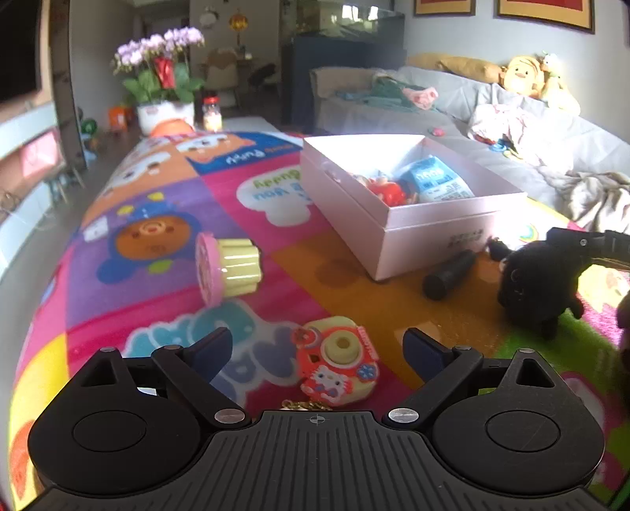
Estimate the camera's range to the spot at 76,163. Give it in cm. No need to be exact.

184 cm

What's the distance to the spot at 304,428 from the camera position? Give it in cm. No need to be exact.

6 cm

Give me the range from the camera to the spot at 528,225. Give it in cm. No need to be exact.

32 cm

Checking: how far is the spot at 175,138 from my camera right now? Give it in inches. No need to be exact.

20 in

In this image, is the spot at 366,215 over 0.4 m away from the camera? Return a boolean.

false

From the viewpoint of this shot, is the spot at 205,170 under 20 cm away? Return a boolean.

false

